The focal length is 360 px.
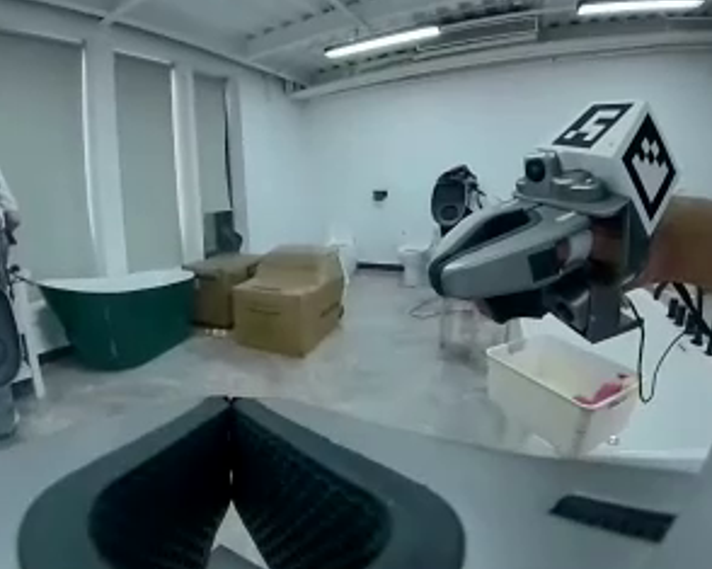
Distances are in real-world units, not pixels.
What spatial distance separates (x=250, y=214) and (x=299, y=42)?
6.878 feet

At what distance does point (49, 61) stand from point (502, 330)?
438.0cm

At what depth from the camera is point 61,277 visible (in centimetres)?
230.6

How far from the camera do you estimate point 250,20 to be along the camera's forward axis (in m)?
3.06

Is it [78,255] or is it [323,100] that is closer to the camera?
[78,255]

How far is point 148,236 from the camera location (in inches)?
120.79

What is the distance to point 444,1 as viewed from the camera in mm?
2833

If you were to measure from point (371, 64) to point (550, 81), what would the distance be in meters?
2.29

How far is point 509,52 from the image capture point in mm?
3833

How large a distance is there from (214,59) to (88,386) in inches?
143.25

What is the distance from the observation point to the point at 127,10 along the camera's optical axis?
1978mm

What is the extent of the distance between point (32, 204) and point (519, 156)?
5.23 meters

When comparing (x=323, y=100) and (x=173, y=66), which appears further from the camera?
(x=323, y=100)

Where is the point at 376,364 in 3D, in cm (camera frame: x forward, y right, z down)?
(266.1, 15.1, 55.7)

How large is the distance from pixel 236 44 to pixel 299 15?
82.8cm

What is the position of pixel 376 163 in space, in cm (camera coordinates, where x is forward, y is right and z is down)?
(511.6, 33.9, -168.6)

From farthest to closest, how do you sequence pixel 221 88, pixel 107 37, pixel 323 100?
pixel 323 100 > pixel 221 88 > pixel 107 37

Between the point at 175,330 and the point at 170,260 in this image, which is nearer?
the point at 175,330

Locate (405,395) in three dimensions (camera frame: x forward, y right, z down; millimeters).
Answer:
(2266, 306, 659)

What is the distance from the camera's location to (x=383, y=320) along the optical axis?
137.07 inches

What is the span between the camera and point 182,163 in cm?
329.2

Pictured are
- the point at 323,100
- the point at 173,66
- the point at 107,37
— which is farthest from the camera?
the point at 323,100

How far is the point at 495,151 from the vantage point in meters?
4.58
